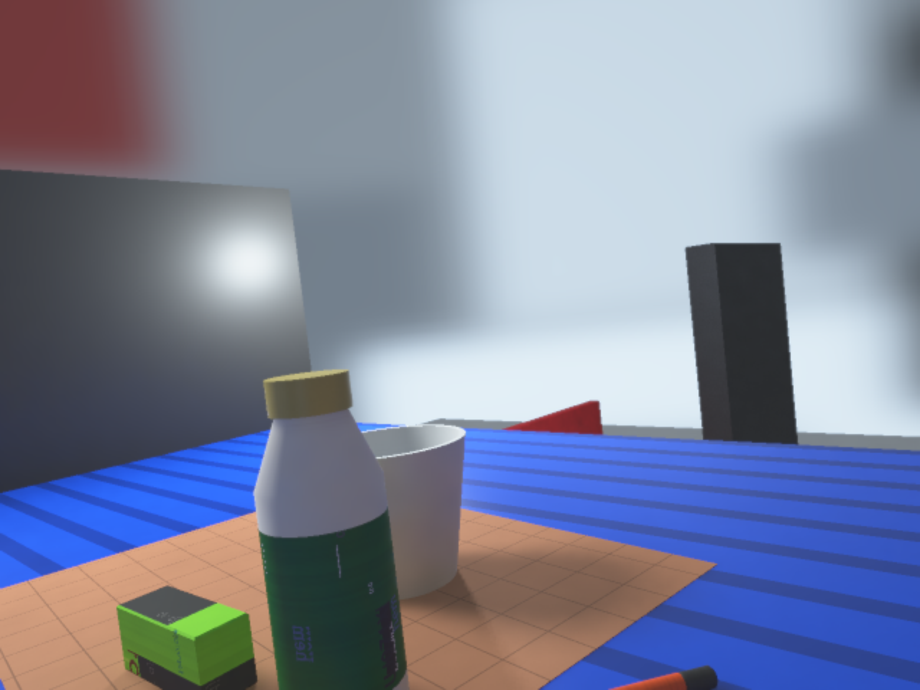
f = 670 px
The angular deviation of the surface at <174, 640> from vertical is 1°.
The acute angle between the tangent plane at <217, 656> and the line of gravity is 0°.
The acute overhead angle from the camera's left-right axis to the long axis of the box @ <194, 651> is 39°.
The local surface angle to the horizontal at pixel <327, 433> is 68°.
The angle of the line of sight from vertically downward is 87°.
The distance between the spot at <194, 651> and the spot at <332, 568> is 3.2 in.
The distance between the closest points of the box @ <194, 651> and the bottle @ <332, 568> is 1.1 in.
